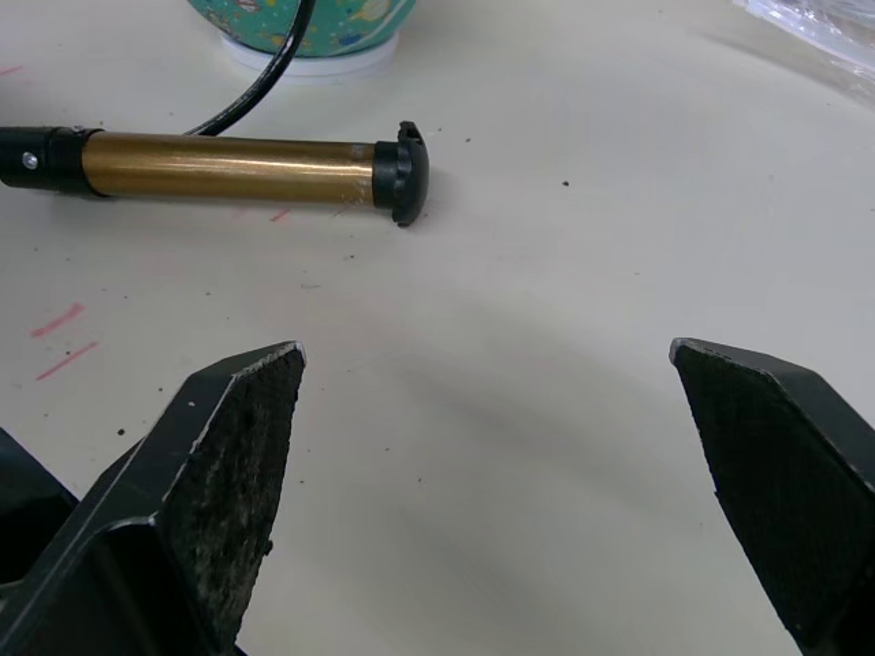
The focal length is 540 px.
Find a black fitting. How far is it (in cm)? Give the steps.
Pixel: (399, 163)
Opposite edges: (401, 125), (401, 226)
Size in pixels = 226 - 125 = 101 px
True size ≈ 4.3 cm
Depth = focal length × true size / size in pixels = 540 × 4.3 / 101 = 23.0 cm
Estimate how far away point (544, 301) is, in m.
0.22
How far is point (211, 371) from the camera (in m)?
0.08
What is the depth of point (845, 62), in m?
0.35
